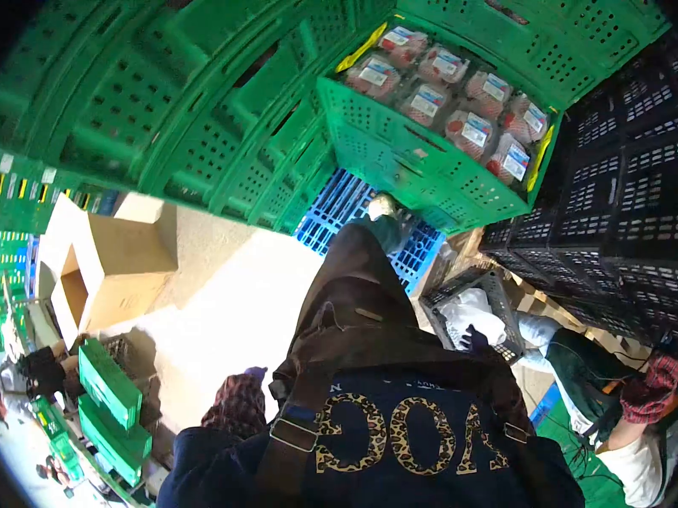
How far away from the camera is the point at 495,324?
44.76 inches

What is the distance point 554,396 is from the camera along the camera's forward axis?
1.227 metres

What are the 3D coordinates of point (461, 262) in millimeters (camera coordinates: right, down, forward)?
(648, 41, 1277)

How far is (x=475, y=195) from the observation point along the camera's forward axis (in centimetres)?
60.9

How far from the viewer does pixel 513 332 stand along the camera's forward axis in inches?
41.35

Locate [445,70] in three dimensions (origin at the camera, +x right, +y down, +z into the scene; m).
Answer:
(0.278, -0.498, 0.527)

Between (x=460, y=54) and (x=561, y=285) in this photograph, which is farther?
(x=561, y=285)

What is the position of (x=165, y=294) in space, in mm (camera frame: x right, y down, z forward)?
(-1140, 257, 1418)

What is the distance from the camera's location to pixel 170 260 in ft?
4.695

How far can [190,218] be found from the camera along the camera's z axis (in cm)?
142.2

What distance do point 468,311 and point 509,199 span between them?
81.4 cm

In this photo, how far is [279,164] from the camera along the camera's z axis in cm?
70.4

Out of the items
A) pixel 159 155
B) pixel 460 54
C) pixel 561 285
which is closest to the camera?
pixel 159 155

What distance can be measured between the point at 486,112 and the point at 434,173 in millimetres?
241

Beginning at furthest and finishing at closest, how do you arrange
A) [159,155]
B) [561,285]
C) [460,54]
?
1. [561,285]
2. [460,54]
3. [159,155]

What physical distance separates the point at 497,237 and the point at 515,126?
62.1 centimetres

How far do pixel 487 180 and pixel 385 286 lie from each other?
366 mm

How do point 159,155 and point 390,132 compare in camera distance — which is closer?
point 159,155

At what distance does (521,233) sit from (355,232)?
2.228 feet

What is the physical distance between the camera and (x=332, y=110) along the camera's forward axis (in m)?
0.680

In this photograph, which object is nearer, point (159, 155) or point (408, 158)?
point (159, 155)

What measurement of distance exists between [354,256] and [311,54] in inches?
19.00

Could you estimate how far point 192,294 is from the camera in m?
1.394
